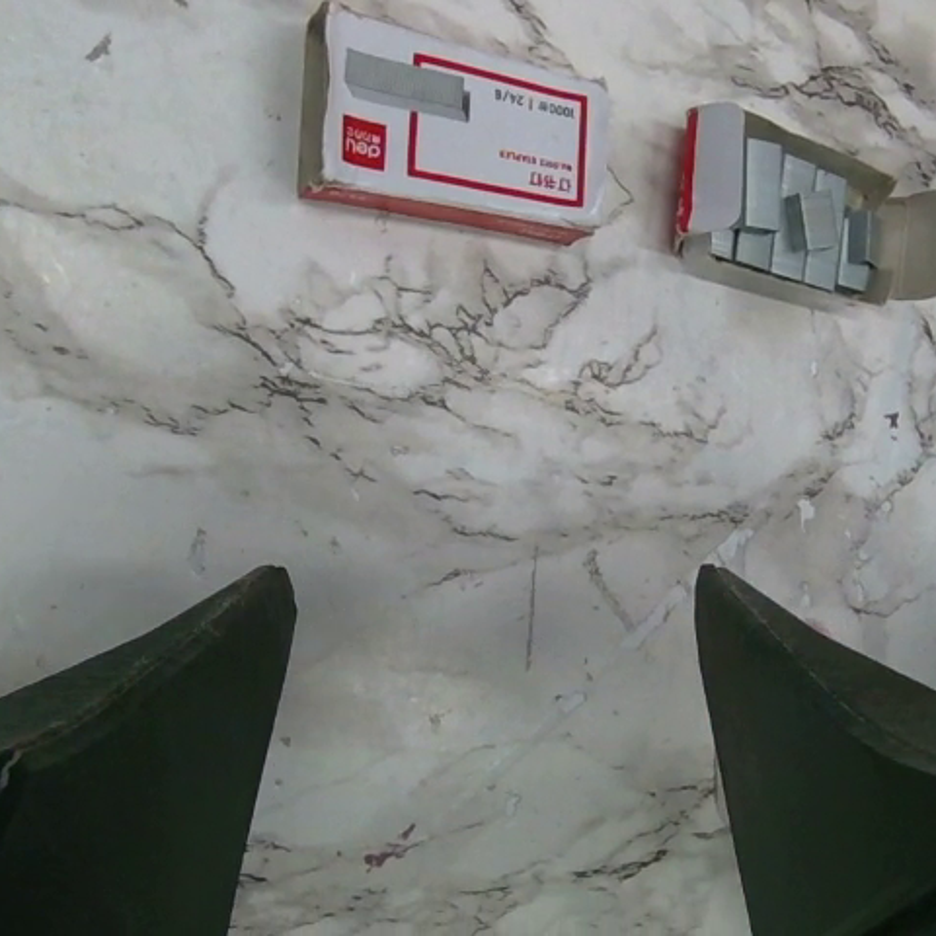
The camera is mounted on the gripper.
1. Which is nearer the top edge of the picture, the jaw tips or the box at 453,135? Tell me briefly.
The box at 453,135 is nearer the top of the picture than the jaw tips.
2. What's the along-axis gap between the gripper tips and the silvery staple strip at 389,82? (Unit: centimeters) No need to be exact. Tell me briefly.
Roughly 10 cm.
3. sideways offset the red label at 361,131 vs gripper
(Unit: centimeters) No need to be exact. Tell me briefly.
3 cm to the left, approximately.
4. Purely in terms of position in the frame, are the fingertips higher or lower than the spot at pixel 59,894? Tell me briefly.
The fingertips are higher in the frame.
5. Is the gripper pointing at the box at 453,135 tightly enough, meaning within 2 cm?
No.
